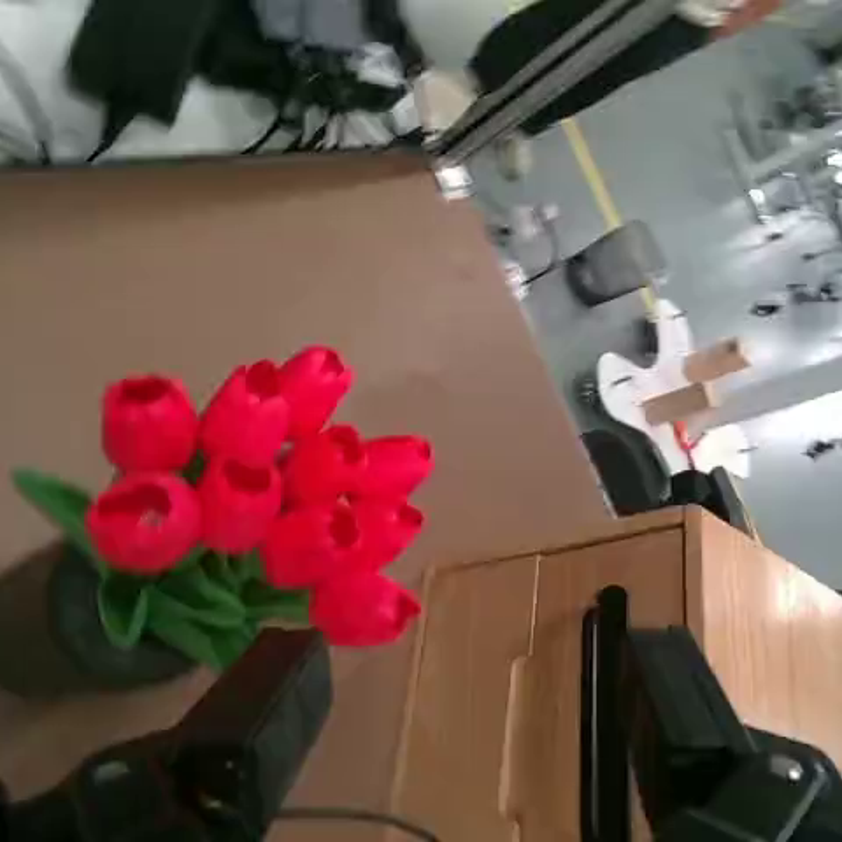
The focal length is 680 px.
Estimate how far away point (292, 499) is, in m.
0.294
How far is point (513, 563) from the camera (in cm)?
63.5
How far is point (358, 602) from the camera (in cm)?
27.7
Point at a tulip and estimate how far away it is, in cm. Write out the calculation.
Location: (146, 411)
Edges: (149, 376), (149, 469)
Size in pixels = 469 - 376 = 93 px
Actual size ≈ 3.5 cm
Depth = focal length × actual size / size in pixels = 680 × 3.5 / 93 = 25.6 cm
